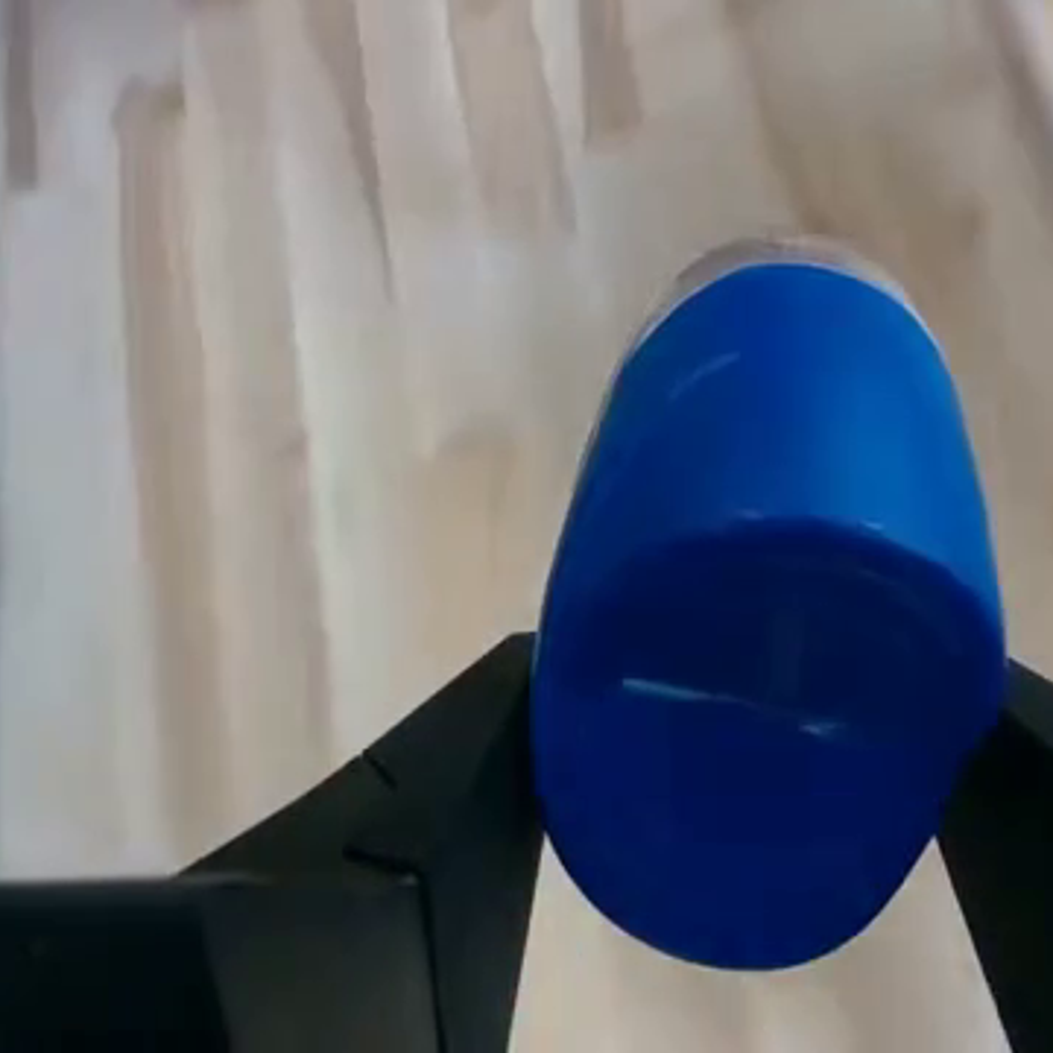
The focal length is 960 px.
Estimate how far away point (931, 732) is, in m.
0.078
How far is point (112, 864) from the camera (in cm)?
35.9
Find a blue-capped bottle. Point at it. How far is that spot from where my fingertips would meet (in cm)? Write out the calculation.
Where the fingertips would meet: pixel (759, 686), depth ≈ 10.9 cm
Blue-capped bottle: pixel (764, 703), depth ≈ 7.7 cm
Ahead = object depth - fingertip depth = 7.7 - 10.9 = -3.2 cm
Right of the fingertips ≈ -0.3 cm
Down from the fingertips ≈ -0.4 cm
Total distance = √(ahead² + right² + down²) = √((-3.2)² + (-0.3)² + (-0.4)²) = 3.2 cm
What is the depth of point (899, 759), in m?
0.080
